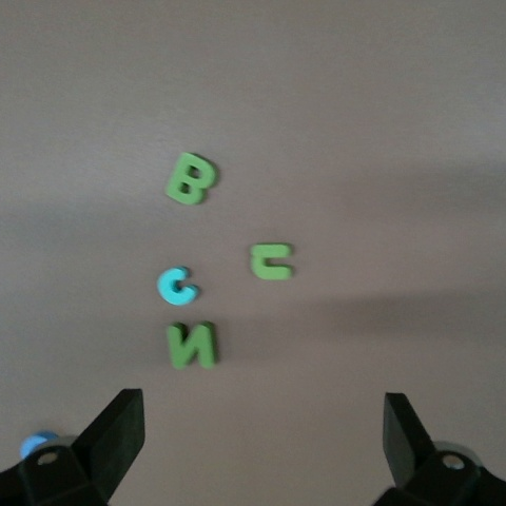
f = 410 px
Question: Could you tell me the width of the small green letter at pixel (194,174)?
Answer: 0.9 inches

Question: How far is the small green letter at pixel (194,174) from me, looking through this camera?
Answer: 10.6 inches

